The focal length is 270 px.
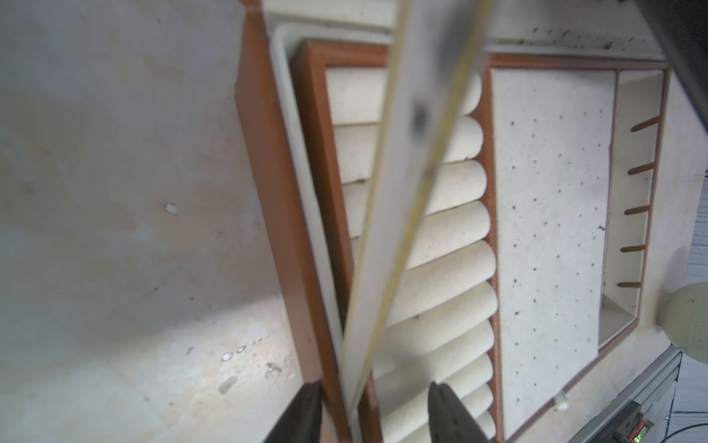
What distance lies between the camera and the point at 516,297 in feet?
0.366

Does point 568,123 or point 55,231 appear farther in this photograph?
point 568,123

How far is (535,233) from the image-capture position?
113mm

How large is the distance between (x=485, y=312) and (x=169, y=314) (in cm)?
12.5

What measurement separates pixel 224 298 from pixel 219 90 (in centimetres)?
7.8

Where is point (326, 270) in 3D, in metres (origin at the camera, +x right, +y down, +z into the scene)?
(-0.007, 0.012, 0.069)

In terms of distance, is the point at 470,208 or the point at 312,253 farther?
the point at 470,208

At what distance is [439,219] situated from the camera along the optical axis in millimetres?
93

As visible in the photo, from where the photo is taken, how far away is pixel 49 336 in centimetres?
9.4

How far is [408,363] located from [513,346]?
0.057 metres

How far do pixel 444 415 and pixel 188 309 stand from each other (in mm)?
101

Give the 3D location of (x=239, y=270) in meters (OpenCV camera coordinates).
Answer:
(-0.049, 0.020, 0.117)

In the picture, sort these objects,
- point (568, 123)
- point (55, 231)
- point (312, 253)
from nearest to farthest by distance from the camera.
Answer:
point (312, 253), point (55, 231), point (568, 123)

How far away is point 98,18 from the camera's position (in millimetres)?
92

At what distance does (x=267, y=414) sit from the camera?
0.129 metres

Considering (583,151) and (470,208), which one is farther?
(583,151)

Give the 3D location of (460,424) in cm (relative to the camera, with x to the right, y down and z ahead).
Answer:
(2.8, 5.0, 6.7)

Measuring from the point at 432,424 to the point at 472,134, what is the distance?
93mm

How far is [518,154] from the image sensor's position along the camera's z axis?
10.4 centimetres

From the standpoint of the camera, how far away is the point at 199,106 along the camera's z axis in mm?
105

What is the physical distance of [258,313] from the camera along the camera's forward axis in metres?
0.122

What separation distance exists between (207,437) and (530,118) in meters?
0.187

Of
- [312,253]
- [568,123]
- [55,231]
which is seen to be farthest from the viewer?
[568,123]
